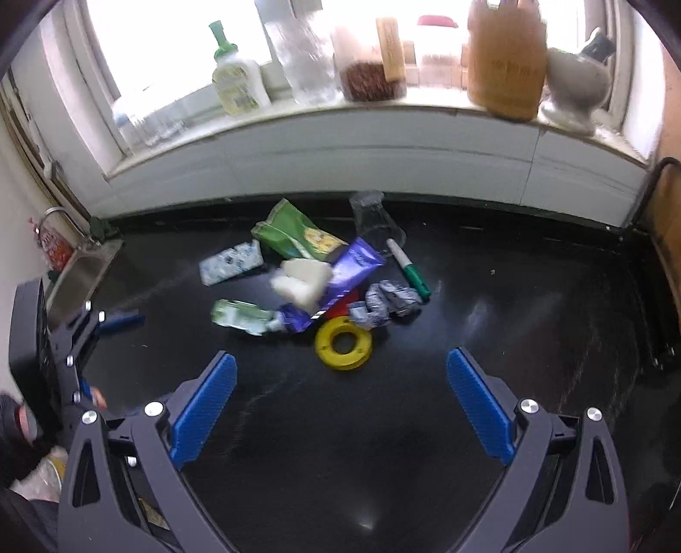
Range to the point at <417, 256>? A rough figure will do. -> ~13 inches
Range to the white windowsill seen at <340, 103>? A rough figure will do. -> ~11 inches
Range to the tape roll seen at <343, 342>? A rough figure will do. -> ~11 inches
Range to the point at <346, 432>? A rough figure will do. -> ~9 inches
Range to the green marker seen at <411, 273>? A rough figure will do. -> ~12 inches
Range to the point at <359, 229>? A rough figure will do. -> ~13 inches
